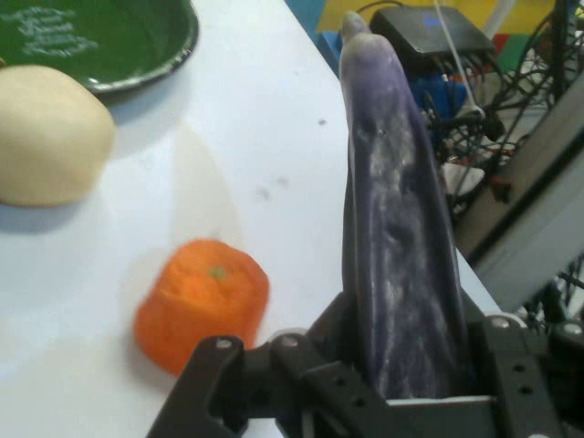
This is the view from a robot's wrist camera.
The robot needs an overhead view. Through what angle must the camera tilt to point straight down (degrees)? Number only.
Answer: 46
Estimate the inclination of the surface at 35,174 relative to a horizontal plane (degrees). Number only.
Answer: 84
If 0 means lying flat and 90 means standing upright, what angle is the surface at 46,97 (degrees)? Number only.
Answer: 5
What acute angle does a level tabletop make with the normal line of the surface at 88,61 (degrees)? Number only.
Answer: 88
